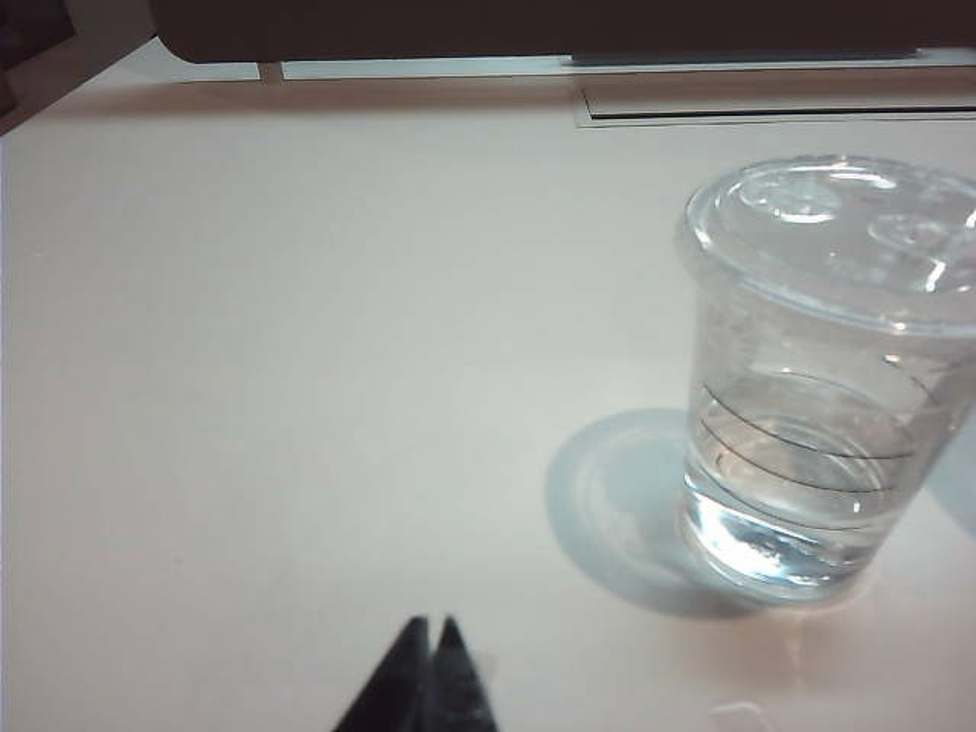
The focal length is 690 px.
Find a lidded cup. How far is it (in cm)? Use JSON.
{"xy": [825, 382], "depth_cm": 17.1}
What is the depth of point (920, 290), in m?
0.166
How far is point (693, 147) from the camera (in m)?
0.562
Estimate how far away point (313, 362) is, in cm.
34.9
